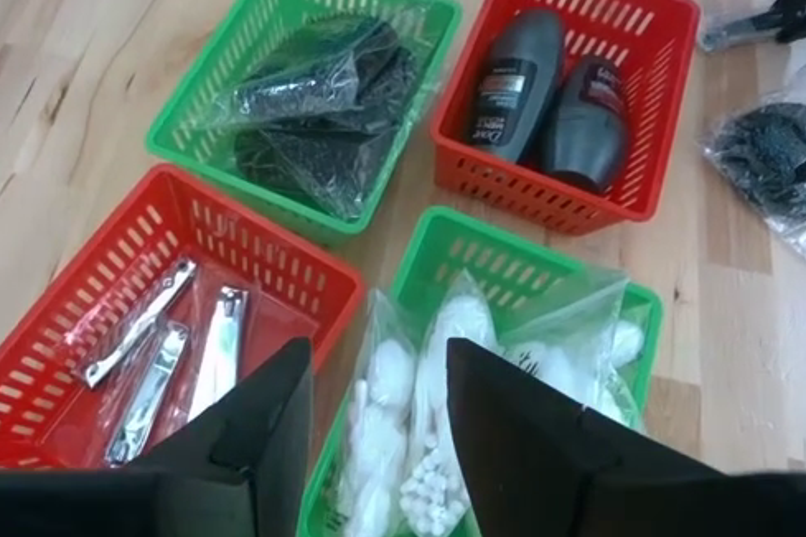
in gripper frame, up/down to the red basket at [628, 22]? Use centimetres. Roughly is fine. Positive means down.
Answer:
-9
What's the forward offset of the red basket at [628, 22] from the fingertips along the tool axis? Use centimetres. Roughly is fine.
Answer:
25
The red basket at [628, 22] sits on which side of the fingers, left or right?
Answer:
right
